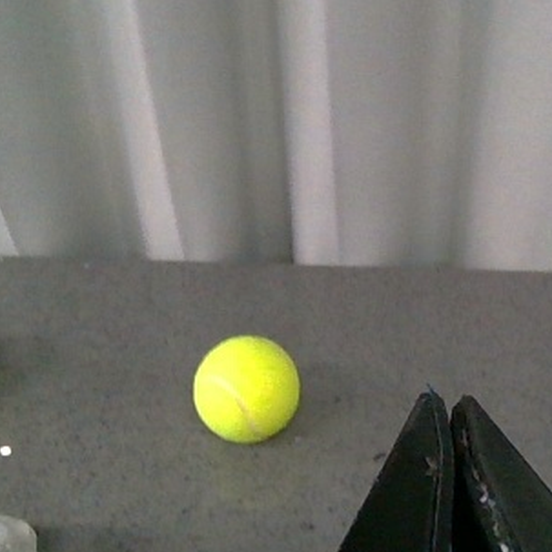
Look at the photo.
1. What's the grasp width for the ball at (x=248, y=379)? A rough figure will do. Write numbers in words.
seven centimetres
